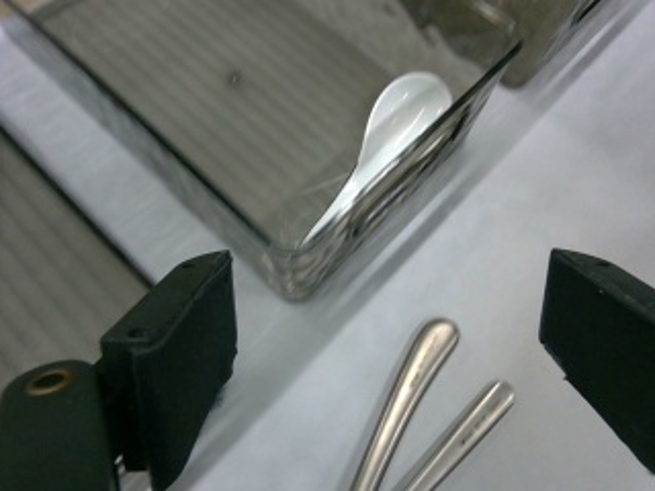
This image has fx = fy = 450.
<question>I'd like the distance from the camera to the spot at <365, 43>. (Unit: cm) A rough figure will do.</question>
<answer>28 cm.</answer>
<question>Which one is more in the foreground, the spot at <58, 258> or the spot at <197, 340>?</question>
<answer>The spot at <197, 340>.</answer>
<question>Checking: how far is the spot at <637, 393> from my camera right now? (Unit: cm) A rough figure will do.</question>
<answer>7 cm.</answer>
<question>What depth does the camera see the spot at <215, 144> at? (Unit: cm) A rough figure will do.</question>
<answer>26 cm.</answer>
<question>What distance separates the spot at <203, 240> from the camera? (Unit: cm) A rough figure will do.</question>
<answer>24 cm.</answer>
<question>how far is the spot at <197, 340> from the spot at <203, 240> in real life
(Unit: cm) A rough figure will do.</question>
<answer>17 cm.</answer>
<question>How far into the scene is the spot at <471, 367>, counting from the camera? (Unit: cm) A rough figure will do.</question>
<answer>22 cm.</answer>
